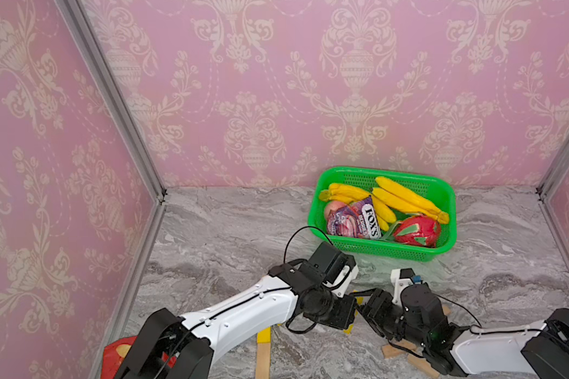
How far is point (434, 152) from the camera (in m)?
1.152
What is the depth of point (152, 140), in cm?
112.7
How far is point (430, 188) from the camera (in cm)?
114.5
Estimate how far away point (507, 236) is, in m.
1.121
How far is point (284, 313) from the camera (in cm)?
60.6
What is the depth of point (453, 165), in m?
1.194
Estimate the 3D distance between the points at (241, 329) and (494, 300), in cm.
70.0
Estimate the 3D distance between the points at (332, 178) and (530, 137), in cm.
55.9
